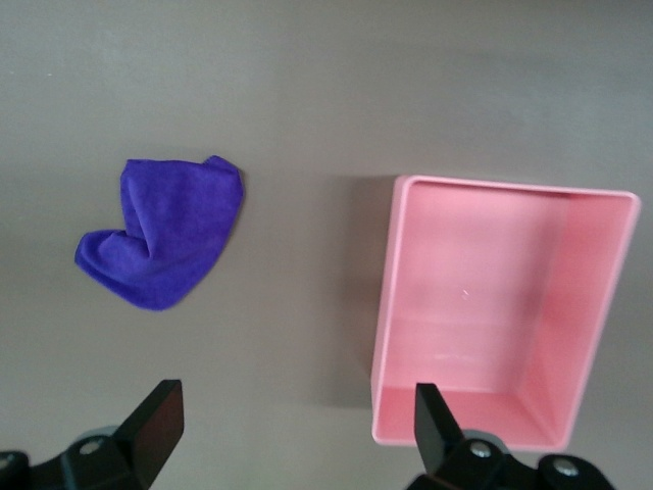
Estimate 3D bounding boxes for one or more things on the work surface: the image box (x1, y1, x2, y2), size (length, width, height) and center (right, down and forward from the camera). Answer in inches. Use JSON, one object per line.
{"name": "blue cloth", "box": [76, 156, 244, 310], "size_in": [8.7, 5.6, 1.7], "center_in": [-7.8, -0.7, 18.7]}

